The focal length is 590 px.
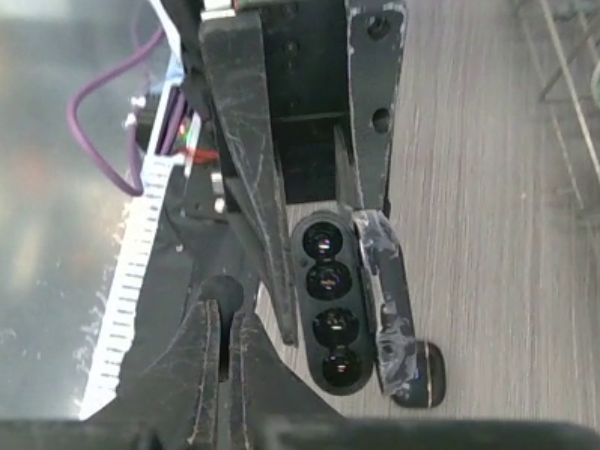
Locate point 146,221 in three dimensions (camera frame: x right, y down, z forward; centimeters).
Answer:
(-13.9, -0.3, 52.5)

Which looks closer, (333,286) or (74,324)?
(333,286)

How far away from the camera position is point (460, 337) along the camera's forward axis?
0.49 meters

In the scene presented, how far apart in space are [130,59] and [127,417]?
22.34 inches

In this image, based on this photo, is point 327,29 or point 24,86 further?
point 24,86

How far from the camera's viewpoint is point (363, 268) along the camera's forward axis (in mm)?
207

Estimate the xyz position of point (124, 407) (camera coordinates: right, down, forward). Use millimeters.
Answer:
(-25, 26, 80)

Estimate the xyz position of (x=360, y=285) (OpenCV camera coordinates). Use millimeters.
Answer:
(21, 22, 217)

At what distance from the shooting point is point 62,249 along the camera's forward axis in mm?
514

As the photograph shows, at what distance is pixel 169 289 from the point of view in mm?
501

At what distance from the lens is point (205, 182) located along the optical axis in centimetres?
53.5

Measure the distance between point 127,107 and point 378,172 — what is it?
408mm

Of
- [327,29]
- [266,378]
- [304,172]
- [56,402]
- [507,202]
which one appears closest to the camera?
[266,378]

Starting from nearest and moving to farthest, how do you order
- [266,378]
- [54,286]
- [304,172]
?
[266,378]
[304,172]
[54,286]

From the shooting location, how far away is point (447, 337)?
49.3 centimetres

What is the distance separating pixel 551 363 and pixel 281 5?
39.2cm

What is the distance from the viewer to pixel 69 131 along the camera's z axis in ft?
1.83

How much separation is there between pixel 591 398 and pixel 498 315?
92mm

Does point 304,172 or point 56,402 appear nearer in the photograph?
point 304,172

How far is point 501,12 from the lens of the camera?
1.994 ft

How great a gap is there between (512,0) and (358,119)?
47.0 centimetres

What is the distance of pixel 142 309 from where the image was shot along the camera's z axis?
1.625 feet

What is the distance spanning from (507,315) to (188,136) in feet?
1.06
